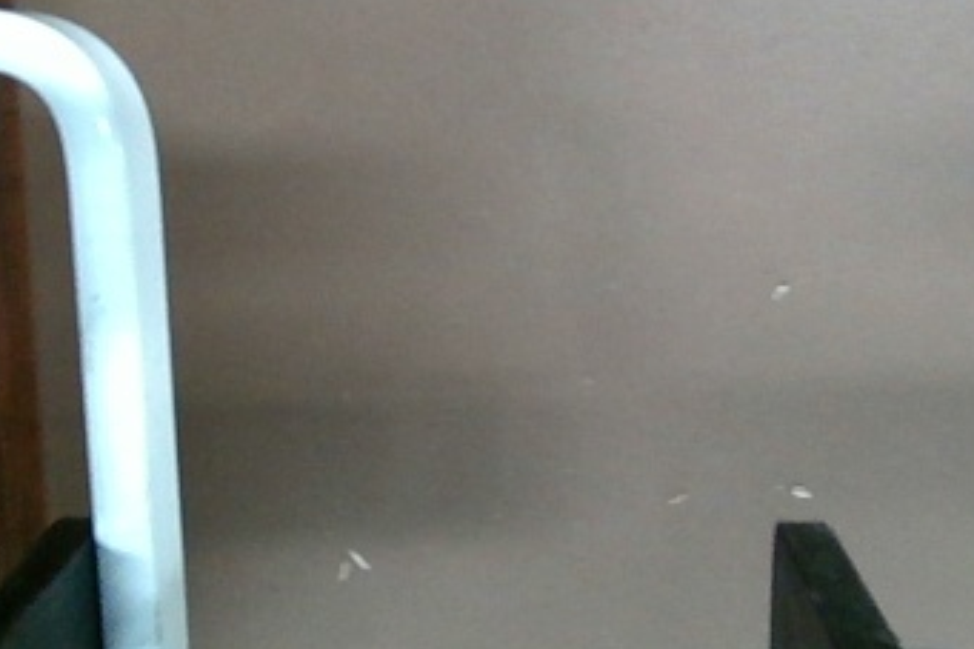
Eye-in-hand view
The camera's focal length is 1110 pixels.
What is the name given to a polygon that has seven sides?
A heptagon
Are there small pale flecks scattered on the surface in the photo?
Yes, several small pale flecks are scattered on the surface.
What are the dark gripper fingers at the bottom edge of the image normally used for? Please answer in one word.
Grasping
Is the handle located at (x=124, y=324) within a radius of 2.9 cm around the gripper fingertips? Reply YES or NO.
NO.
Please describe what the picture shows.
The picture shows a plain greyish-brown surface with a few tiny whitish specks, a curved white bar on the left, and two dark gripper fingers at the bottom.
